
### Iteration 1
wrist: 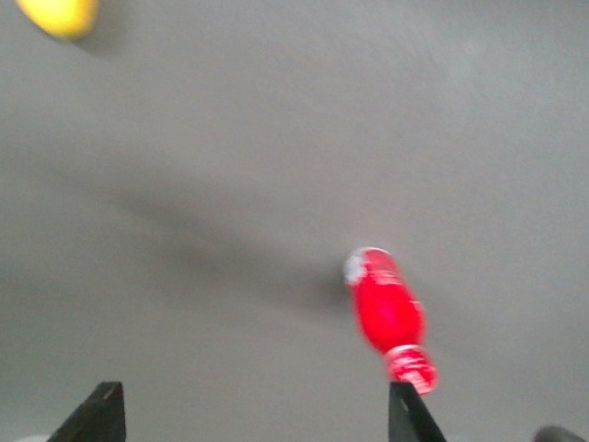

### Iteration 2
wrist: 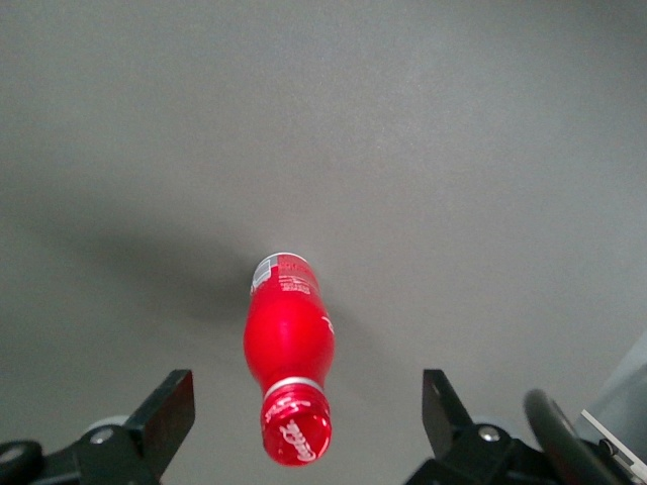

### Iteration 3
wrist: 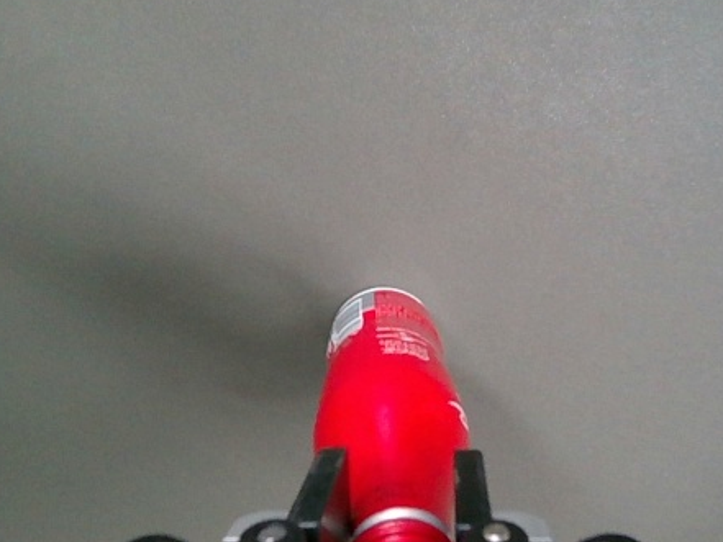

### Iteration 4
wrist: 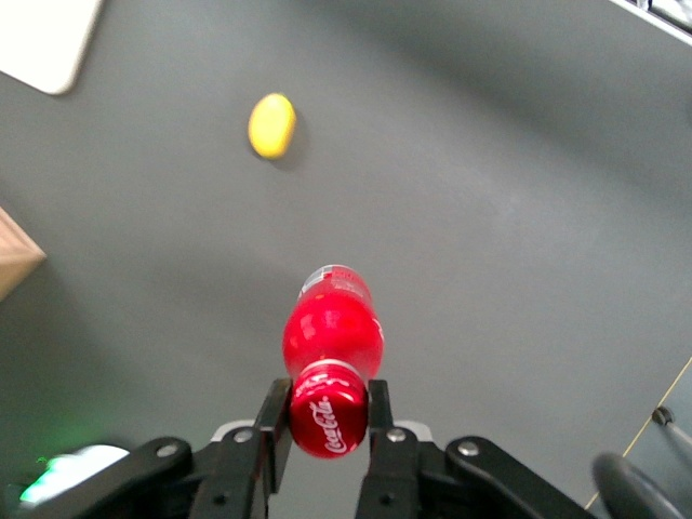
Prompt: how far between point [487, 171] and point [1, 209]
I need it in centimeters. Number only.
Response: 71.6

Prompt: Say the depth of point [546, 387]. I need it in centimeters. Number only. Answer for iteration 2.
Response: 38.2

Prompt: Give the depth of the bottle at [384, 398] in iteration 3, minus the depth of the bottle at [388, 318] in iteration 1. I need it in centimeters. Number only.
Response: -14.6

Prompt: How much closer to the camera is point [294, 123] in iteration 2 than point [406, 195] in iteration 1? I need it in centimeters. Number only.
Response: 14.7

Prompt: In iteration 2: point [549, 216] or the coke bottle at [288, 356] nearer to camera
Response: coke bottle at [288, 356]

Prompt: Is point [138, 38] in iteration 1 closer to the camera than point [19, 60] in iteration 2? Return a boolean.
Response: false

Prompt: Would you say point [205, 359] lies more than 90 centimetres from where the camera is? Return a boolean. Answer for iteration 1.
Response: false

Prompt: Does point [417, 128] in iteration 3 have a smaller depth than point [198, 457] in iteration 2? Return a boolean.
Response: true

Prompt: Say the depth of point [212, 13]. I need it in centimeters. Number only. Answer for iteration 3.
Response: 26.8

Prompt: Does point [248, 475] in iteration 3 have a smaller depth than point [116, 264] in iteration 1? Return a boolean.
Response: true

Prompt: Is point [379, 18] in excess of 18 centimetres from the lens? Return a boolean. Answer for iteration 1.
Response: true

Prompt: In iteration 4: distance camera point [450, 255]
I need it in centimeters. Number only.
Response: 59.5

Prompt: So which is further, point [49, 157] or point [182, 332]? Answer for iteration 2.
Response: point [182, 332]

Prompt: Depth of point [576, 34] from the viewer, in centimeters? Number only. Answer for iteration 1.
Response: 39.7

